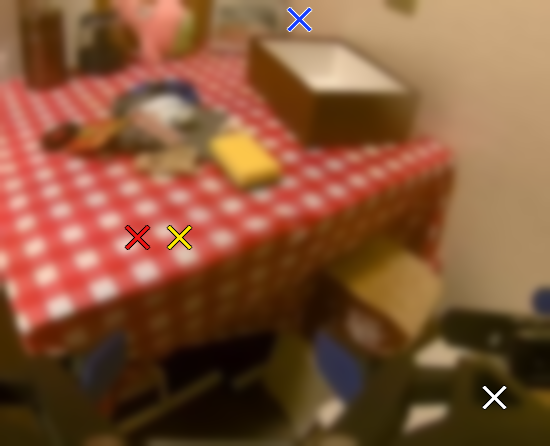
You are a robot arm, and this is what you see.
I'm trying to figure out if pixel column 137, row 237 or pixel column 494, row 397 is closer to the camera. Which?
Pixel column 494, row 397, it seems.
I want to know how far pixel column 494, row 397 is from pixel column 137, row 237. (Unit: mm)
The distance is about 455 mm.
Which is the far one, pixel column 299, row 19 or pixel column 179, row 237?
Pixel column 299, row 19 is the farther one.
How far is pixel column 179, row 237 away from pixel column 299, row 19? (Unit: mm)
About 825 mm.
